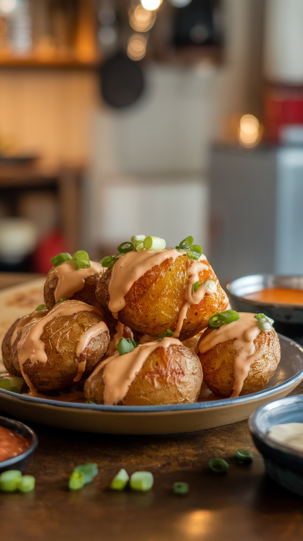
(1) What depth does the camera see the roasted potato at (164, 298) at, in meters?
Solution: about 0.509m
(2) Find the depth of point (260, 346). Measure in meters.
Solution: about 0.507m
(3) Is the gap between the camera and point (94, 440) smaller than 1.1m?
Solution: yep
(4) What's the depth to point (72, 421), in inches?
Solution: about 19.3in
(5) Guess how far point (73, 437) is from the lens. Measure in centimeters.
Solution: about 50.3cm
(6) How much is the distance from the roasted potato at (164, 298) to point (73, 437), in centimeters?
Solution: about 8.8cm
